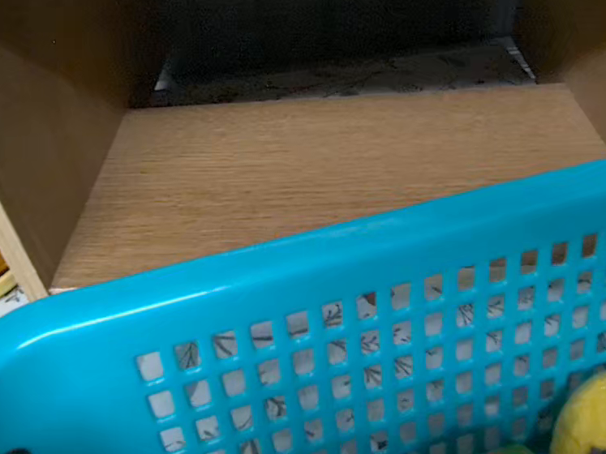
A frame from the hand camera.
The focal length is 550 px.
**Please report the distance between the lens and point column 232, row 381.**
17 centimeters

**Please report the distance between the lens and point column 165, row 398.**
16 centimeters

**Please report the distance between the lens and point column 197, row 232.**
29 centimeters

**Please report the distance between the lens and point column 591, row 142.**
31 centimeters

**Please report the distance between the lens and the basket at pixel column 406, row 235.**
16 centimeters

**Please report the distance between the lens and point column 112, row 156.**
33 centimeters

